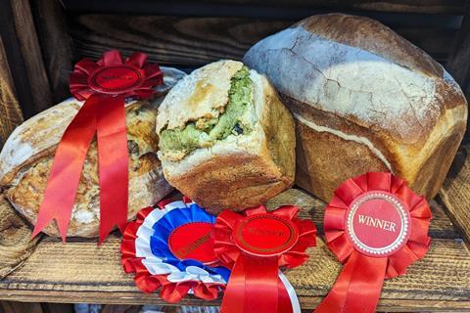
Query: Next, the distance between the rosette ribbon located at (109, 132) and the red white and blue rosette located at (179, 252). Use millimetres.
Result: Approximately 119 millimetres.
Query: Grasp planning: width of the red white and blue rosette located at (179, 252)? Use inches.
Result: Approximately 3.2 inches.
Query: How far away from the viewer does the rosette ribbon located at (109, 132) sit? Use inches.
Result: Approximately 23.4 inches.
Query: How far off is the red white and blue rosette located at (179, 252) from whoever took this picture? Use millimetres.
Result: Approximately 581 millimetres.
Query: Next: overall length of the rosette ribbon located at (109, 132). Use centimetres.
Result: Approximately 16.5 centimetres.
